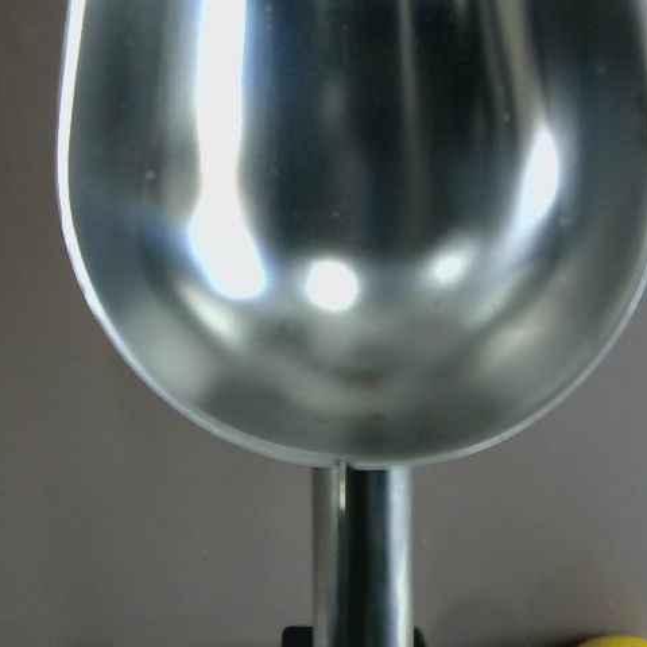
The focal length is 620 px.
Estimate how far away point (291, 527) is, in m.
0.278
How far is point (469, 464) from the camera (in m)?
0.275
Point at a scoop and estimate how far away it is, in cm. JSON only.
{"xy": [364, 225], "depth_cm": 13.9}
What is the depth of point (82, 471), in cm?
25.6
